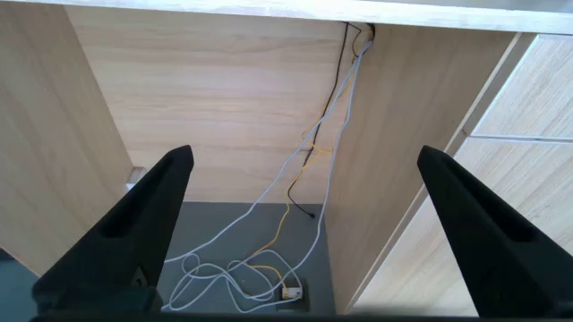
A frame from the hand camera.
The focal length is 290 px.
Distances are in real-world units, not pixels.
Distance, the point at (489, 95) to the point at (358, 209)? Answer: 20.2 inches.
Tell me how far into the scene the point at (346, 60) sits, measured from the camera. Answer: 32.4 inches.
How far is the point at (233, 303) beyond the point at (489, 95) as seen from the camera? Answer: 27.7 inches.
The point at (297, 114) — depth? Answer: 38.0 inches.
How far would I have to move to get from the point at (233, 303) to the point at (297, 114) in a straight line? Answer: 26.7 inches.
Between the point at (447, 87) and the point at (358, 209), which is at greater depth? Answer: The point at (358, 209).
